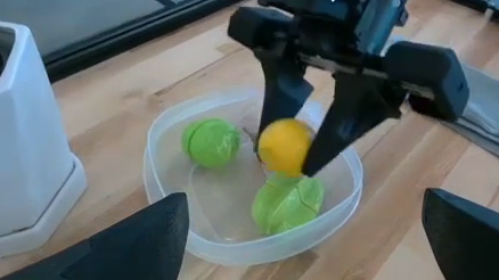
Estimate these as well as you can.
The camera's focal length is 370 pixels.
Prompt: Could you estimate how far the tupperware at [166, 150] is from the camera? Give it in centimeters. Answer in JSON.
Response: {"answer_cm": 35.5}

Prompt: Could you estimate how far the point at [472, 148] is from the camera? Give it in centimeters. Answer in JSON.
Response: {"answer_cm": 39.3}

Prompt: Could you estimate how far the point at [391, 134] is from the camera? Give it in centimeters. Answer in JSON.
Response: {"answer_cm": 40.4}

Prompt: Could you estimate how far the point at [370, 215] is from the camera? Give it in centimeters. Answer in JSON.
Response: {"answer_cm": 33.2}

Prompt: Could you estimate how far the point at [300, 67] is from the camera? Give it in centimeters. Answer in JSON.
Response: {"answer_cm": 30.1}

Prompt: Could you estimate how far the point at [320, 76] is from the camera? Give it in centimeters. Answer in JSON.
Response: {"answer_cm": 47.3}

